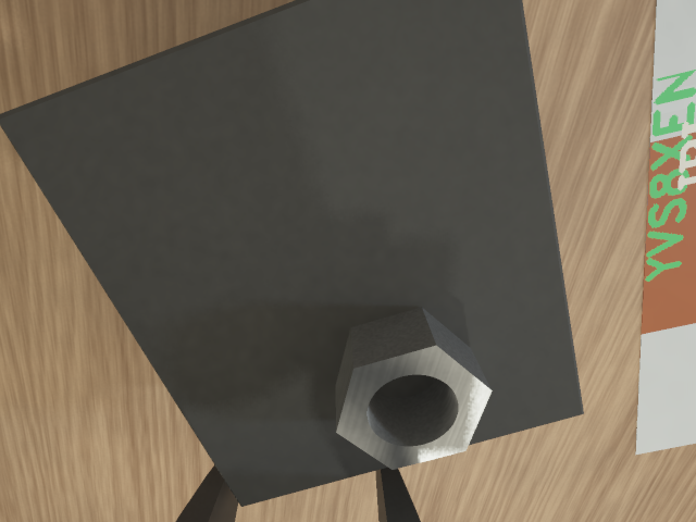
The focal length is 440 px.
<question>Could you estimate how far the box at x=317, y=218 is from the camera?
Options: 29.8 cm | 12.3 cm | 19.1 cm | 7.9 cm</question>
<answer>7.9 cm</answer>
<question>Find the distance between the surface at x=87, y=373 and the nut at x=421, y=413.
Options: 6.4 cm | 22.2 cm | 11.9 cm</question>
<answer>11.9 cm</answer>
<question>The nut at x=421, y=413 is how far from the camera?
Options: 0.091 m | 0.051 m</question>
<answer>0.091 m</answer>
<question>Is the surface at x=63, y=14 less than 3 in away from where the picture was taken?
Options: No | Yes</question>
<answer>No</answer>
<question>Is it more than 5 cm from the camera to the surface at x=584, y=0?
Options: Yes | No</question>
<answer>Yes</answer>
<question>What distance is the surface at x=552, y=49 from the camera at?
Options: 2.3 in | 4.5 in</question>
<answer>4.5 in</answer>
